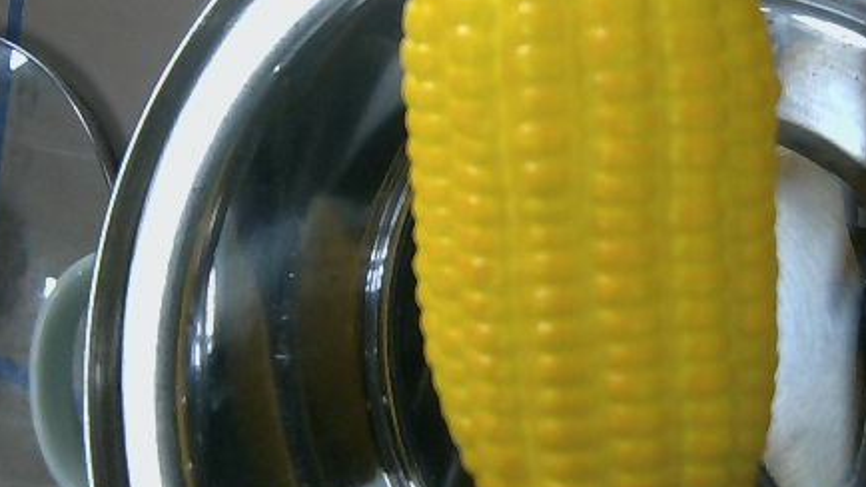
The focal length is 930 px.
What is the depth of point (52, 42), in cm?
42.5
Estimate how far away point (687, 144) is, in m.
0.112
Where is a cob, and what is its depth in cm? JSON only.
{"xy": [589, 88], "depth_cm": 11.0}
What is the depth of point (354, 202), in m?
0.256
